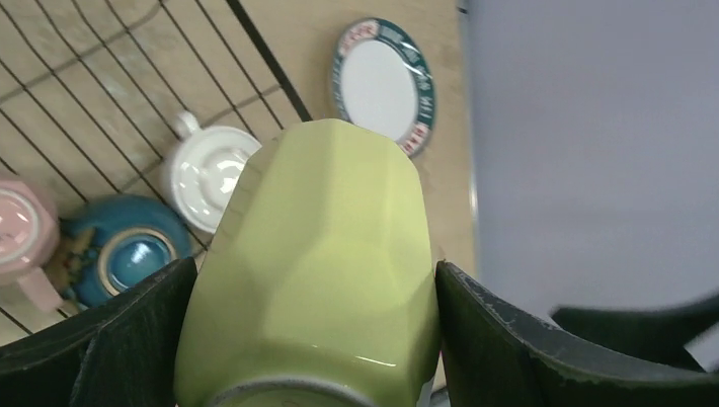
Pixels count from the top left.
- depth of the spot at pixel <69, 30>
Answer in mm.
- 392 millimeters
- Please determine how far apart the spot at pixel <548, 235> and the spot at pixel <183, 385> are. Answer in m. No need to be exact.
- 0.75 meters
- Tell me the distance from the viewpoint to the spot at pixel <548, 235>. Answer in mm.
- 760 millimeters
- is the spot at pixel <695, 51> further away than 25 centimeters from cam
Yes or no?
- Yes
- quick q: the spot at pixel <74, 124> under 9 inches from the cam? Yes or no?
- No
